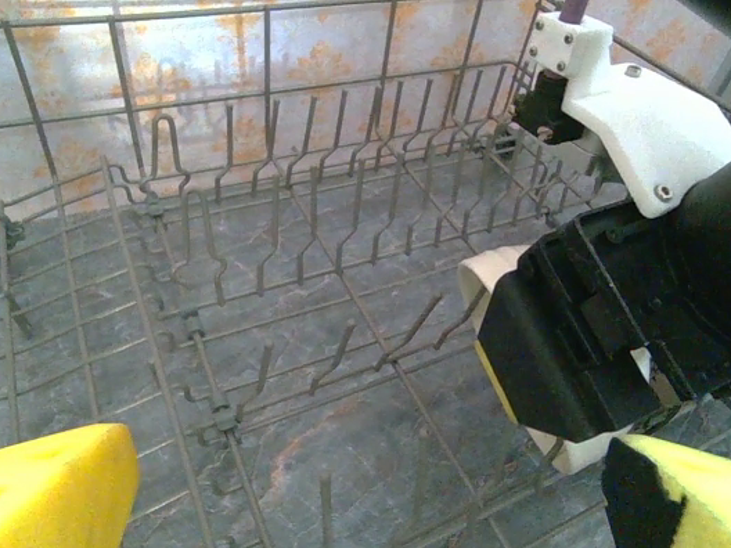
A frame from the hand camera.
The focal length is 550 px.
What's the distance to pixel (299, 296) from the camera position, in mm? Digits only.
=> 419
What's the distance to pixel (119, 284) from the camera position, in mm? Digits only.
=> 406
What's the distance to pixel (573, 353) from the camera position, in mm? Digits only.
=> 176
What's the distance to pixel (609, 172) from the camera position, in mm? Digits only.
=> 201
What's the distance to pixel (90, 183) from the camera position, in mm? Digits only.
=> 448
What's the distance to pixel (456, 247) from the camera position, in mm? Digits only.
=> 480
